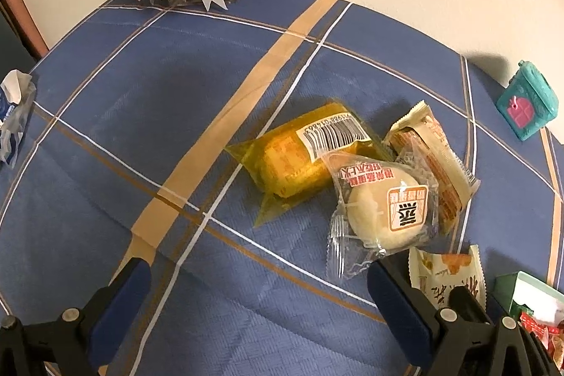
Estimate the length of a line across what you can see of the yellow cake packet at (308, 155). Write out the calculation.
Actual size ≈ 4.8 cm
Opposite edges: (293, 119), (322, 188)
Size in pixels = √((322 − 293)² + (188 − 119)²) = 75 px
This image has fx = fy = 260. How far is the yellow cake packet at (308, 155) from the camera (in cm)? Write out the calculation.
Distance from the camera = focal length × actual size ÷ size in pixels = 260 × 4.8 ÷ 75 = 16.6 cm
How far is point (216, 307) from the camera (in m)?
0.158
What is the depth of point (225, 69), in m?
0.239
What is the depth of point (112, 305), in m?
0.069
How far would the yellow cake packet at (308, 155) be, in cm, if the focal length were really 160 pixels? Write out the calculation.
Distance from the camera = focal length × actual size ÷ size in pixels = 160 × 4.8 ÷ 75 = 10.2 cm
